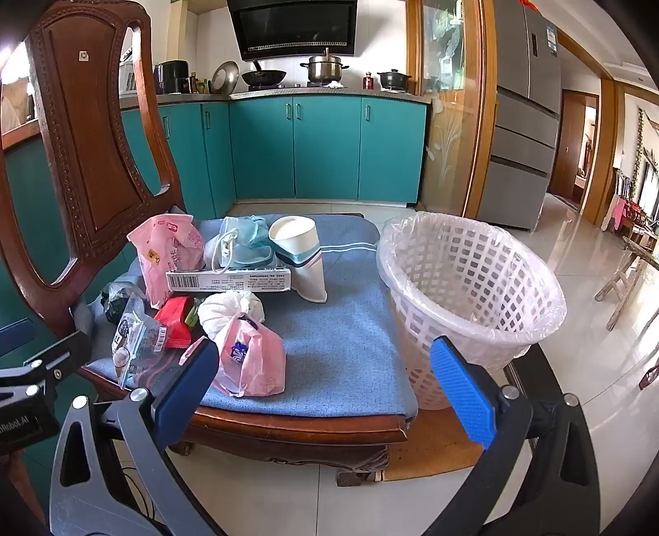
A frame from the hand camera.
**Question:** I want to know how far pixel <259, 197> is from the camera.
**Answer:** 166.5 centimetres

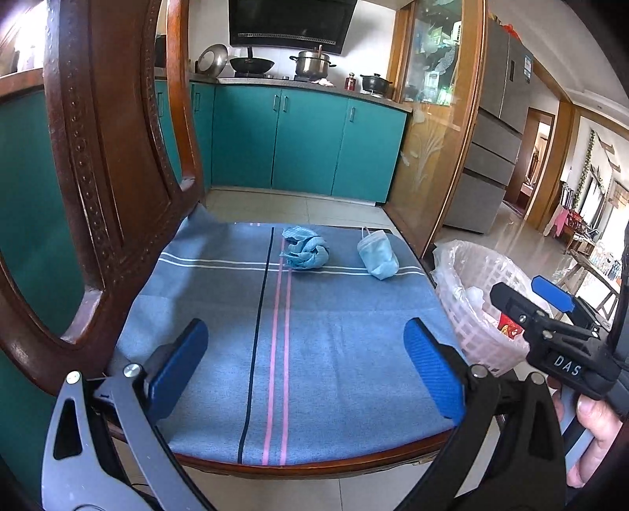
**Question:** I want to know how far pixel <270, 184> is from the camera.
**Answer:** 159.4 centimetres

